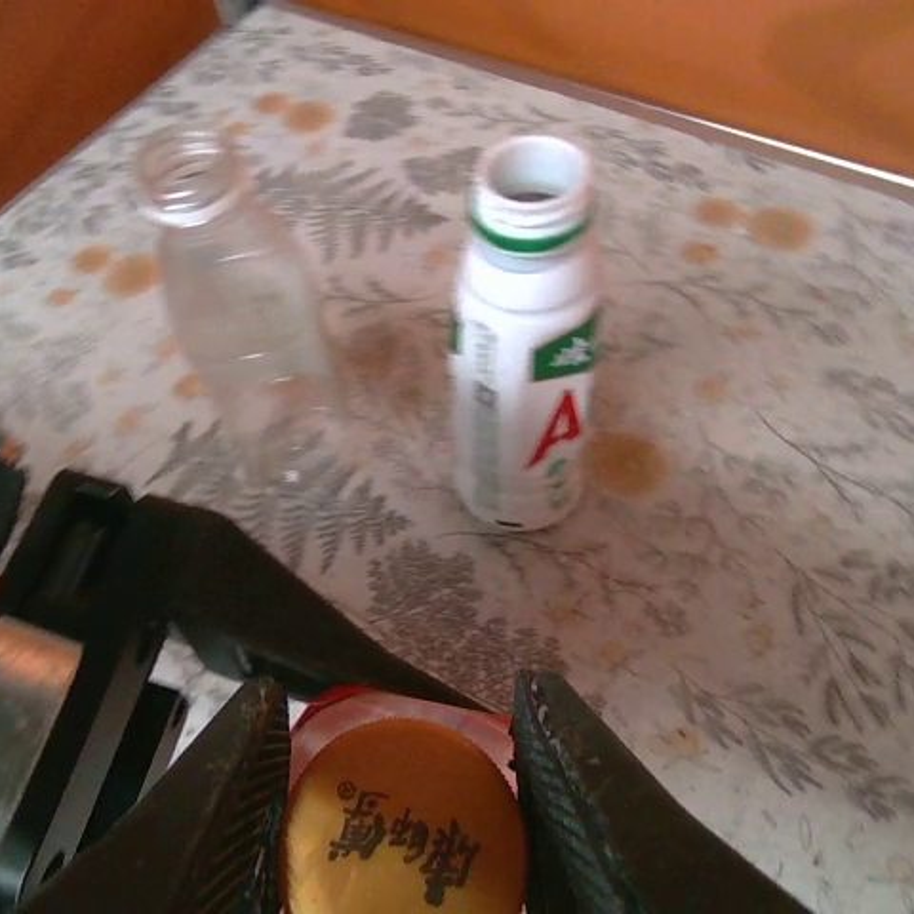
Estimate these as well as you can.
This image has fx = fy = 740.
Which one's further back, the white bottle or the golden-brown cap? The white bottle
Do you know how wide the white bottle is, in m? 0.053 metres
